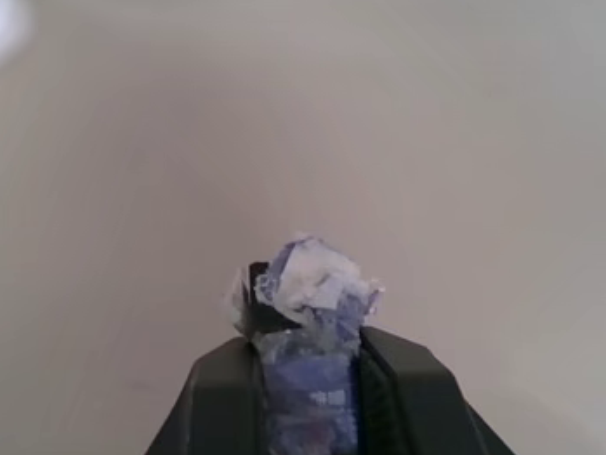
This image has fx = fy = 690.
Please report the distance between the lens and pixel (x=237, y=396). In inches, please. Approximately 2.8 in
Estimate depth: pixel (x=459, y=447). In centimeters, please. Approximately 6.6 cm
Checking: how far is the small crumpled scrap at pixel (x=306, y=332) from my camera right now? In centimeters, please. Approximately 8.5 cm
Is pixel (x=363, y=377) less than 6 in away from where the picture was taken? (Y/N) Y
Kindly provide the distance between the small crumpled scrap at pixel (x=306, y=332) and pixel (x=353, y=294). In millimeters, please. Approximately 8 mm
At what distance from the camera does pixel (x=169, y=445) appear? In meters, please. Approximately 0.067 m
